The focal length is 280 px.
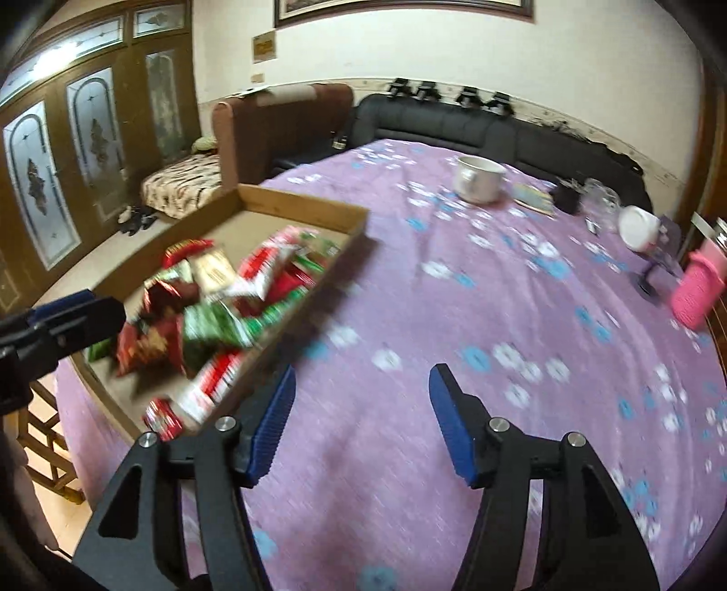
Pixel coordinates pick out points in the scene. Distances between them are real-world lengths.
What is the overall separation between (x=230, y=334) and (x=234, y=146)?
49.98 inches

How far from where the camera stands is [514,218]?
35.7cm

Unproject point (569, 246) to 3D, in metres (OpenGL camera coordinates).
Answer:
(0.307, 0.079, -0.324)

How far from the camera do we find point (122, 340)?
0.499ft

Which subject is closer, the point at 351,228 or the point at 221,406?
the point at 221,406

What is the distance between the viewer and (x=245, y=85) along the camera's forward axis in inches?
73.40

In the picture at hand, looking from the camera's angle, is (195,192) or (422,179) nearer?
(422,179)

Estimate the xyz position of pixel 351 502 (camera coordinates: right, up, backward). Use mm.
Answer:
(-5, -112, -125)

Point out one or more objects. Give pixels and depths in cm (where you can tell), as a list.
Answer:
- white mug [478,176]: 35.7 cm
- white jar [638,227]
- pink bottle [698,290]

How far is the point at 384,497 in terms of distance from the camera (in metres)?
0.128

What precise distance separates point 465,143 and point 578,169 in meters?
0.622

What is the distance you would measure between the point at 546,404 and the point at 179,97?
355.5 cm

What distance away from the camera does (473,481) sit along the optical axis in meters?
0.060

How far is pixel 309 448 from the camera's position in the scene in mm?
148

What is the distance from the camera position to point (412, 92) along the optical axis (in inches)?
52.22

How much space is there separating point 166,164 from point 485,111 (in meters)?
3.010

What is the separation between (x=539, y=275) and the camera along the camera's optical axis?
0.881 ft

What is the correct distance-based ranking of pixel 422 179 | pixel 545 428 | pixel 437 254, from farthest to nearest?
pixel 422 179, pixel 437 254, pixel 545 428
